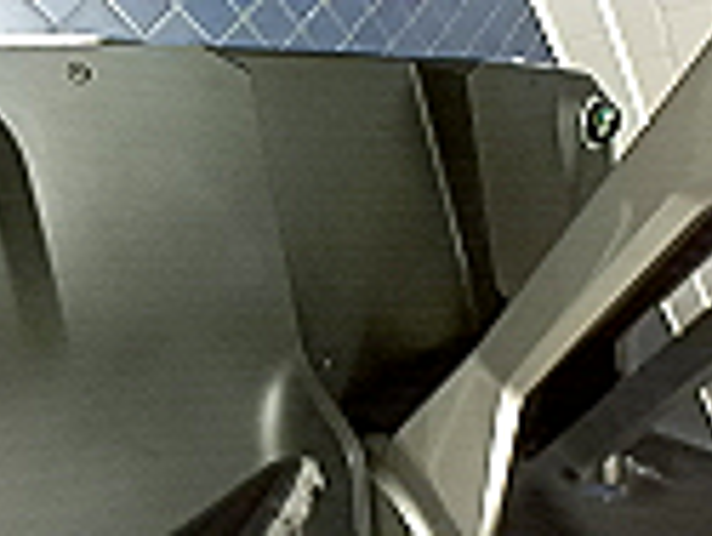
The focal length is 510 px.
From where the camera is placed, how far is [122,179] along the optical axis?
0.259m

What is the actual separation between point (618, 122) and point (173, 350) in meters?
0.482

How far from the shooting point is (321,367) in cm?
34.5

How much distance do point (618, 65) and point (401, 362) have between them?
0.800 m

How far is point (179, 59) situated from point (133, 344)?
0.155 meters

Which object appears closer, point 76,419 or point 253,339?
point 76,419

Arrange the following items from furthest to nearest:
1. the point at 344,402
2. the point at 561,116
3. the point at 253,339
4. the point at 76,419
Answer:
the point at 561,116 → the point at 344,402 → the point at 253,339 → the point at 76,419

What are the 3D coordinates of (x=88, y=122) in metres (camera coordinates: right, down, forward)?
(-0.129, -0.070, 0.252)

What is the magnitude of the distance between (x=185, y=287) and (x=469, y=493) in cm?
18.1

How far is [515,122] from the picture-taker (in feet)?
1.486

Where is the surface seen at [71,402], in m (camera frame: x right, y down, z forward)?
(-0.133, 0.063, 0.241)

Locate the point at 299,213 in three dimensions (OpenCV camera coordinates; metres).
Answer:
(-0.039, -0.037, 0.356)

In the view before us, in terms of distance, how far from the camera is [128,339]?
0.841 ft

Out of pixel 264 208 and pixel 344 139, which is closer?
pixel 264 208

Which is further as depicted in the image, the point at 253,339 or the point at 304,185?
the point at 304,185

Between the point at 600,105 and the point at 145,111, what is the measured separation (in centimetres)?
43.1

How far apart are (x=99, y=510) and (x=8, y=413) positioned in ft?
0.208

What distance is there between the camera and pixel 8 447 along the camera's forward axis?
0.742 ft

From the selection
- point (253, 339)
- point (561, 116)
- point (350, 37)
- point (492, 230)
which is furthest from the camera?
point (350, 37)

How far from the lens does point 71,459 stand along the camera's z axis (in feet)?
0.785

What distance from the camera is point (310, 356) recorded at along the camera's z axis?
0.341m

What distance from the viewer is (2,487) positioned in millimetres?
224

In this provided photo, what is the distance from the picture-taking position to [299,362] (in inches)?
12.15
